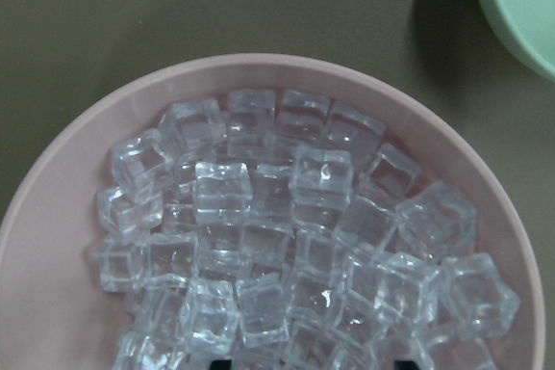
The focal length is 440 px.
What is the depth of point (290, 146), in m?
0.193
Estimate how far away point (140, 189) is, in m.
0.201
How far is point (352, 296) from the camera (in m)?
0.193
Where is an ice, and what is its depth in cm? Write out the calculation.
Position in the image: (477, 297)
Edges: (474, 254), (486, 336)
Size in the image = √((486 - 474)² + (336 - 254)²) = 83 px
Physical size ≈ 3.1 cm
Depth = focal length × physical size / size in the image = 440 × 3.1 / 83 = 16.4 cm
